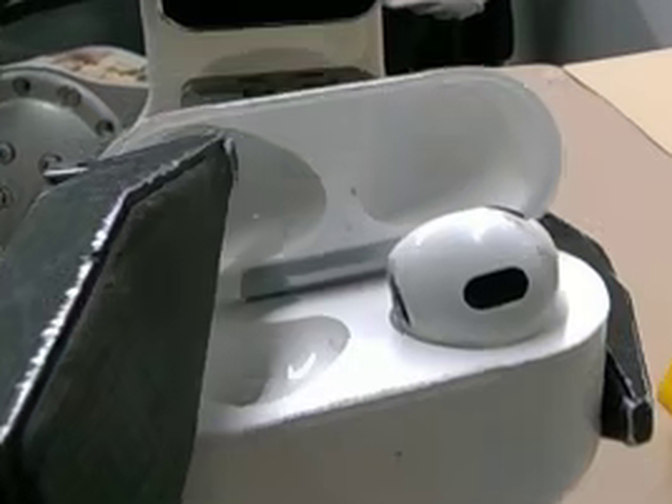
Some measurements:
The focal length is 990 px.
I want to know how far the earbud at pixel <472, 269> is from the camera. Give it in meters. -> Approximately 0.100 m
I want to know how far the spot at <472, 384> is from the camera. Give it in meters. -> Approximately 0.103 m
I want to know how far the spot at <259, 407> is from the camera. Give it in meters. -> Approximately 0.109 m
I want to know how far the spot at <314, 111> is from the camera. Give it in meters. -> Approximately 0.128 m
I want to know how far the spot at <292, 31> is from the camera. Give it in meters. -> Approximately 0.181 m
